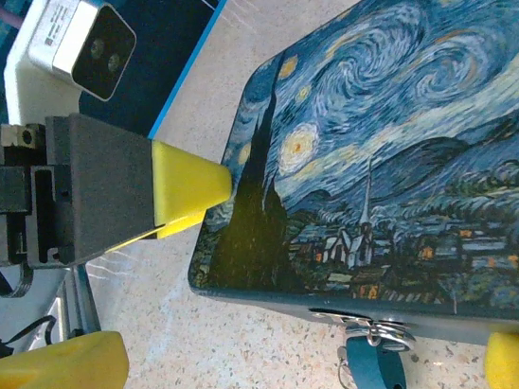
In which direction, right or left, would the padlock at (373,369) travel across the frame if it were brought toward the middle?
left
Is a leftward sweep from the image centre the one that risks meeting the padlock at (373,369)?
no
